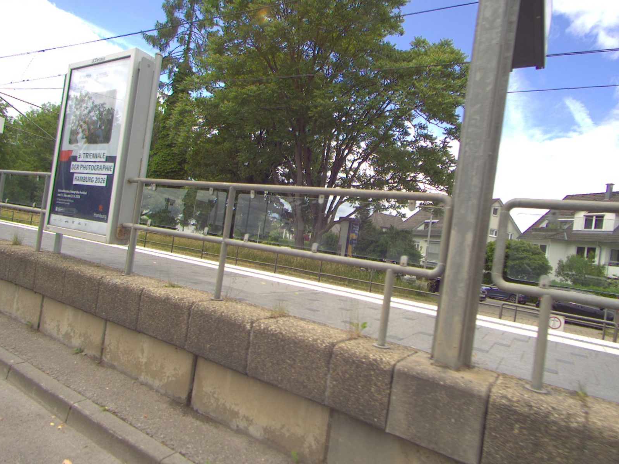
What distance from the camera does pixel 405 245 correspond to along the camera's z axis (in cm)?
1896

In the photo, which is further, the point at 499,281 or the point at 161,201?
the point at 161,201

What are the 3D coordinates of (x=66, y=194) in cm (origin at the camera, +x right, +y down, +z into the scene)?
(-260, -39, 422)

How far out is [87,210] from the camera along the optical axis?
4.02 meters

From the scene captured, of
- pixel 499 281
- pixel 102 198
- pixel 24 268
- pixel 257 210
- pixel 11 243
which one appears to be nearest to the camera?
pixel 499 281

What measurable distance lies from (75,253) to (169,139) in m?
20.2

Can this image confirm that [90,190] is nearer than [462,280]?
No

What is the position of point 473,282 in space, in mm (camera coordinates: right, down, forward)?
(874, 259, 1991)

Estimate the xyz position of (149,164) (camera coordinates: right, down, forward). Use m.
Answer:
(-1.64, -0.67, 4.00)

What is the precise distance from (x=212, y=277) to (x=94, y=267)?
1.23 m

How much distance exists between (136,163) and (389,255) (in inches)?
612

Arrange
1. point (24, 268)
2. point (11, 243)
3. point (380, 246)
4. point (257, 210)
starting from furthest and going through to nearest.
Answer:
point (257, 210) → point (380, 246) → point (11, 243) → point (24, 268)

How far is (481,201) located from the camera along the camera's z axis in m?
1.98

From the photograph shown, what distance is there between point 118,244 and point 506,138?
3.48 meters

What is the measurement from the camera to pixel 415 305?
4498 millimetres

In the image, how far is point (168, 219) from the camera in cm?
2764

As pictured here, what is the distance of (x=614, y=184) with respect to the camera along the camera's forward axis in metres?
37.9

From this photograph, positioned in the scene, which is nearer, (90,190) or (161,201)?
(90,190)

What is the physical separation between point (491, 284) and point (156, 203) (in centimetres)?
2809

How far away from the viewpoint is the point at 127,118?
3.79m

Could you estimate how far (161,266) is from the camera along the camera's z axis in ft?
16.4

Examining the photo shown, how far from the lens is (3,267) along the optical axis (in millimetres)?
4477

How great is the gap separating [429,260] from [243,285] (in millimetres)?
48026
